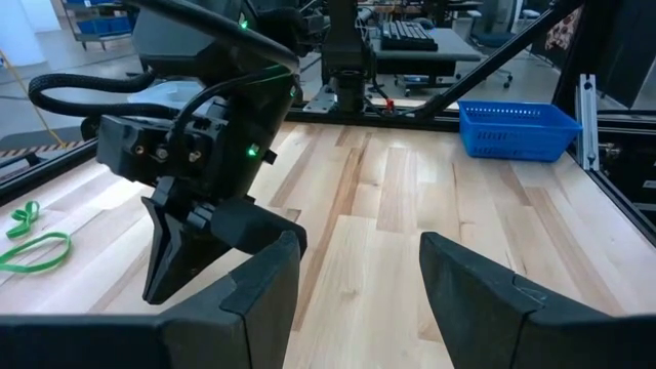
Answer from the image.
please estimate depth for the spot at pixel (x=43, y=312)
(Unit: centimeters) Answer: 26.7 centimeters
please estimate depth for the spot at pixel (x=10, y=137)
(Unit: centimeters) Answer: 267.7 centimeters
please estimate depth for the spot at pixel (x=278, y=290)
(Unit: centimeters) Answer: 7.8 centimeters
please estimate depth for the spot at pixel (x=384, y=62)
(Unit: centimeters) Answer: 89.8 centimeters
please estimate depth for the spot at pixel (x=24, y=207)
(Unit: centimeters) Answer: 39.6 centimeters
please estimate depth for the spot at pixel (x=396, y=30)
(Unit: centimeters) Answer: 104.2 centimeters
